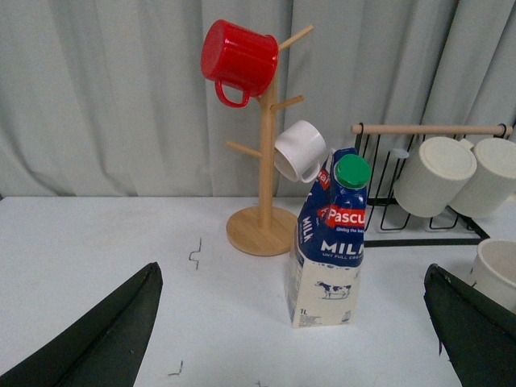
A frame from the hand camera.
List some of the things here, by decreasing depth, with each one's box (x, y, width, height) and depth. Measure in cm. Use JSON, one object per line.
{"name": "black dish rack", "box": [352, 123, 161, 124], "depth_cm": 54.9}
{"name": "wooden mug tree", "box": [227, 25, 87, 231], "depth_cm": 52.1}
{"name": "white mug", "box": [274, 120, 53, 63], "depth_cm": 46.3}
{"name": "white mug", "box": [450, 138, 66, 80], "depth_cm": 42.7}
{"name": "white mug", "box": [393, 137, 83, 81], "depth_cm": 42.2}
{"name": "red mug", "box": [201, 19, 78, 88], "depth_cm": 35.4}
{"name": "white mug", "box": [466, 239, 50, 74], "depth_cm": 34.4}
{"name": "blue milk carton", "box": [285, 148, 86, 179], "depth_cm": 32.8}

